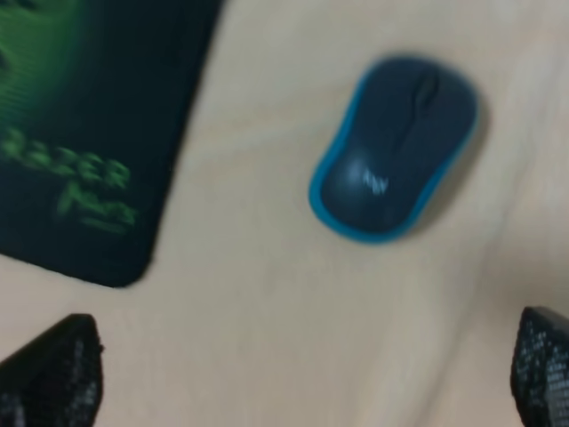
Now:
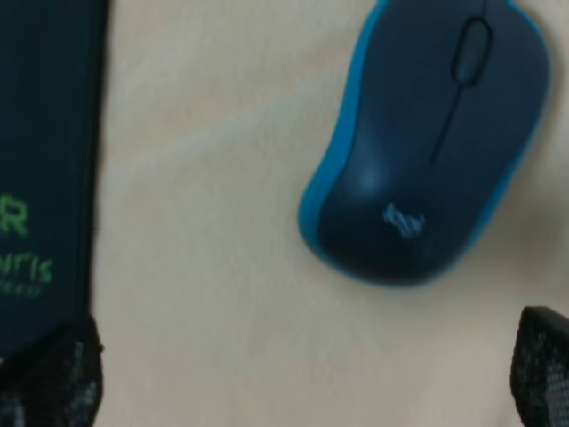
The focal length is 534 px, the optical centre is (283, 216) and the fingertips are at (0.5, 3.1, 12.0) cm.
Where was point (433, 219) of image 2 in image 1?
[394, 185]
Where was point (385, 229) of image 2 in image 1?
[363, 187]
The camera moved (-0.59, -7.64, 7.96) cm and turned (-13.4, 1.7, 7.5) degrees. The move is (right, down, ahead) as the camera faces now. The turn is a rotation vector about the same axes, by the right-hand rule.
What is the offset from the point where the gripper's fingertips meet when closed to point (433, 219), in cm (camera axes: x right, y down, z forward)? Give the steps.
Same point in image 1: (394, 185)
Lens distortion: small
Without the rotation = (394, 185) rotated by (13.4, -1.7, -7.5) degrees = (369, 42)
Parallax in y = 42 - 219 = -177 px
Pixels from centre = 42 - 216 = -174 px
Depth = (focal length * move down - pixels from centre * move ahead) / parallax = (534 * (-7.64) - (-174) * 7.96) / (-177) = (-4079.76 - (-1385.04)) / (-177) = -2694.72 / (-177) = 15.2 cm
Right of the camera = (x - centre x) * depth / focal length = (433 - 283) * 15.2 / 534 = 4.3 cm
Down from the camera = (y - centre y) * depth / focal length = (219 - 216) * 15.2 / 534 = 0.1 cm
Offset = (right, down, depth) - fingertips = (4.3, 0.1, 15.2) - (0.5, 3.1, 12.0) = (3.8, -3.0, 3.2) cm
Would the fingertips close on that exact spot? no
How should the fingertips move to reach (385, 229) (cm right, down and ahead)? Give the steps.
Same point in image 1: (363, 187)
Lens distortion: small
Without the rotation = (363, 187) rotated by (13.4, -1.7, -7.5) degrees = (337, 49)
Parallax in y = 49 - 229 = -180 px
Pixels from centre = 49 - 216 = -167 px
Depth = (focal length * move down - pixels from centre * move ahead) / parallax = (534 * (-7.64) - (-167) * 7.96) / (-180) = (-4079.76 - (-1329.32)) / (-180) = -2750.44 / (-180) = 15.3 cm
Right of the camera = (x - centre x) * depth / focal length = (385 - 283) * 15.3 / 534 = 2.9 cm
Down from the camera = (y - centre y) * depth / focal length = (229 - 216) * 15.3 / 534 = 0.4 cm
Offset = (right, down, depth) - fingertips = (2.9, 0.4, 15.3) - (0.5, 3.1, 12.0) = (2.4, -2.7, 3.3) cm
Would the fingertips close on that exact spot? no
